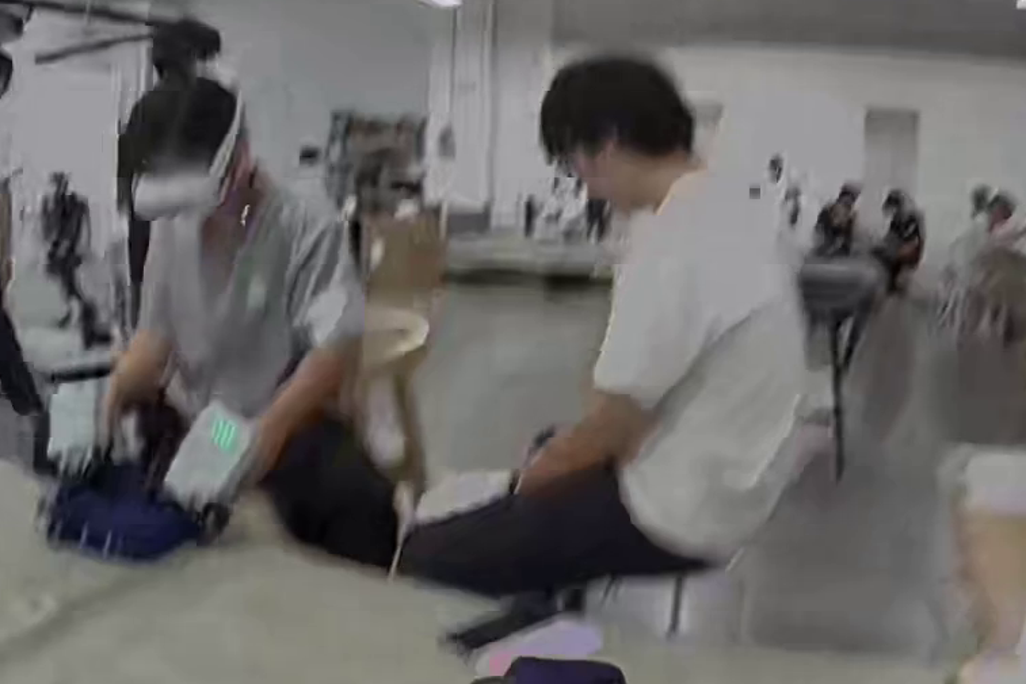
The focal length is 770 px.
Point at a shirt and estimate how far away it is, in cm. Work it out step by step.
Pixel: (701, 347)
Endpoints: (682, 553), (718, 181)
Apparent span = sqrt((718 - 682)^2 + (553 - 181)^2) = 374 px
Physical span ≈ 54.7 cm
Depth = focal length * physical span / apparent span = 770 * 54.7 / 374 = 112.6 cm
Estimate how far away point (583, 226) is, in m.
9.03
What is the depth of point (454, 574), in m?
1.10
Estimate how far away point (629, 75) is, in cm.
114.5
